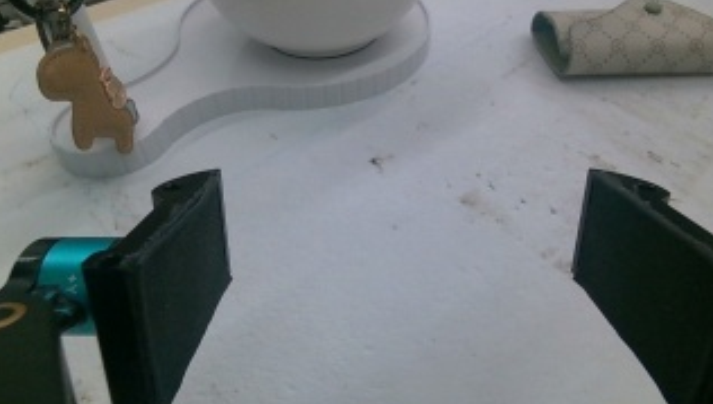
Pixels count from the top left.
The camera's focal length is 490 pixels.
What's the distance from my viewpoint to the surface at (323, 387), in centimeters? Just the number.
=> 17.0
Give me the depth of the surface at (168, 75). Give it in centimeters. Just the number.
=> 28.2
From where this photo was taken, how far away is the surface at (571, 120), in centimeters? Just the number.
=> 28.0
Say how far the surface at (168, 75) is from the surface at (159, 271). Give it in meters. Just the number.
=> 0.237
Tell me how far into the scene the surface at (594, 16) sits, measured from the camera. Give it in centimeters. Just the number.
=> 30.3
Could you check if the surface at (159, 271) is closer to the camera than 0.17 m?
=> Yes.
